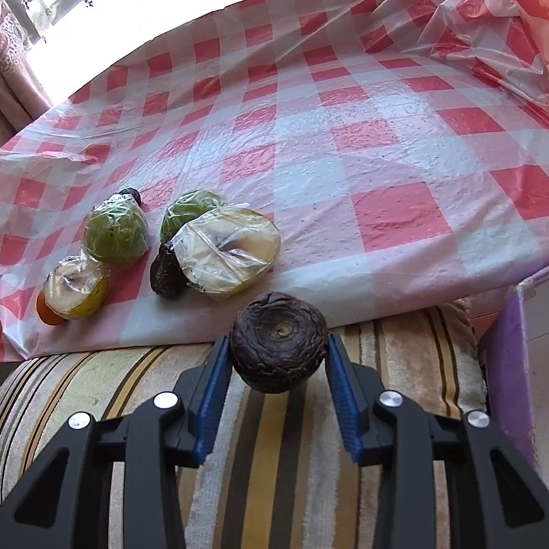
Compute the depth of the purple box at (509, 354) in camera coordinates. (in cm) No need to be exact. 11 cm.
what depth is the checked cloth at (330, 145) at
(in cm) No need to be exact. 25 cm.
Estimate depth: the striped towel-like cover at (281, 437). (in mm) 112 mm.
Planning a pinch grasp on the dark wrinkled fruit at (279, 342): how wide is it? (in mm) 41 mm.
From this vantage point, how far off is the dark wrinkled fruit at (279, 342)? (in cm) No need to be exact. 11 cm.
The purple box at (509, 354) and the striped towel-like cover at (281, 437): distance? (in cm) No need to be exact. 12 cm.
